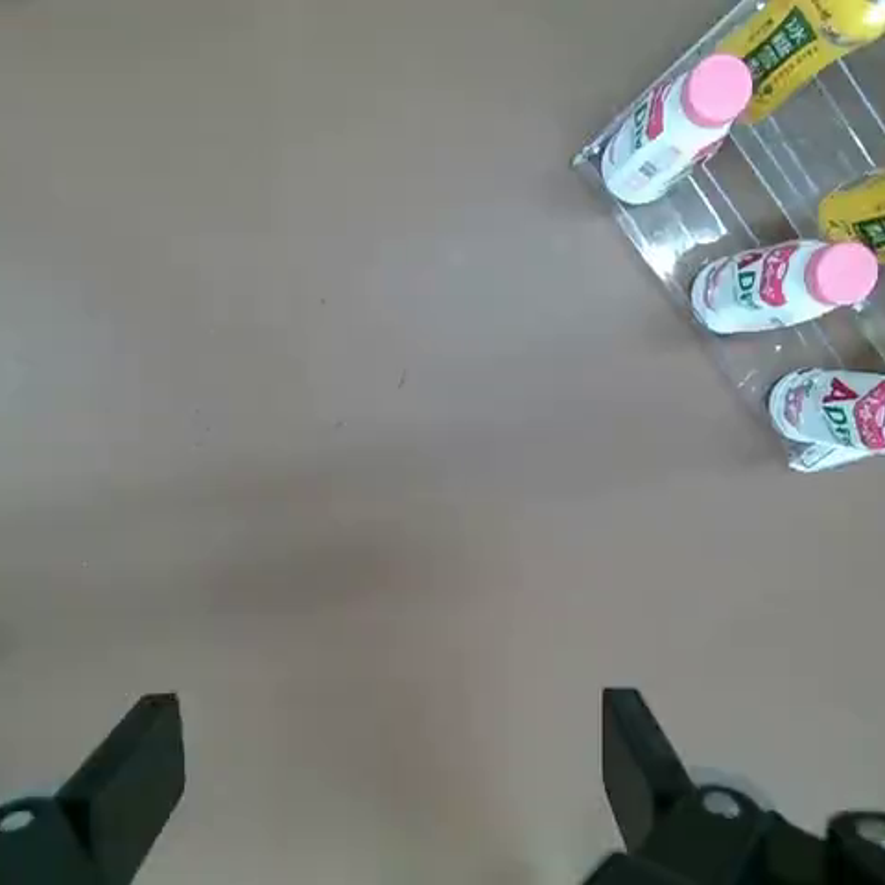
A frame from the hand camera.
Q: Which of left or right would make the claim 'the pink cap near [719, 87] isn't on the gripper's ___' the truth, judging by the camera view?
A: left
Q: Assuming grippers parked at each side edge of the image and the closer one picks things up, will the right gripper pick up the bottle near [679, 124]?
A: yes
Q: Which side of the pink cap near [719, 87] do I nudge, left or right, so it ends up closer to the middle of the image?
A: right
